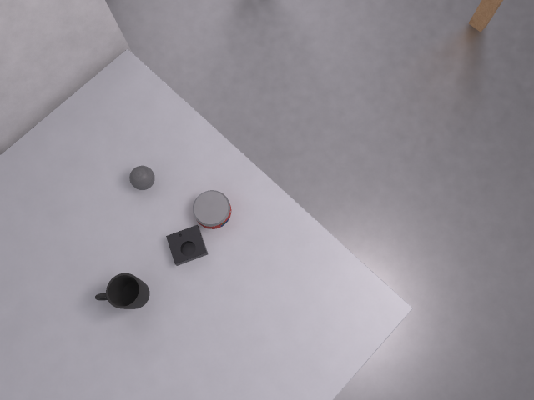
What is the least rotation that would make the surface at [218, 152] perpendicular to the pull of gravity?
0°
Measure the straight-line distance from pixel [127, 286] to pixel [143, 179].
23.9 cm
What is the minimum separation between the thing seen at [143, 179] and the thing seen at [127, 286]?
20.0 cm
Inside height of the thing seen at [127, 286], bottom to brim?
7.4 cm
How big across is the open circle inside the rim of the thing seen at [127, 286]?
6.3 cm
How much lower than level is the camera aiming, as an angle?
73°
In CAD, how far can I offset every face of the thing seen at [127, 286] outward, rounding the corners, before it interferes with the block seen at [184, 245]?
7.5 cm
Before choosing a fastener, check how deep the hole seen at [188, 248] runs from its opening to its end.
1.9 cm
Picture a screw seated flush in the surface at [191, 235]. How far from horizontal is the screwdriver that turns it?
90°
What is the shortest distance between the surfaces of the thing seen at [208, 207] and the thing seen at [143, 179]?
10.8 cm
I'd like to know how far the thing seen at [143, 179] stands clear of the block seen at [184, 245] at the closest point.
12.1 cm
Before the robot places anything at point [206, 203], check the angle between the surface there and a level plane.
0°
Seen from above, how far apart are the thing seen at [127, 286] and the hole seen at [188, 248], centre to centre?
15.2 cm
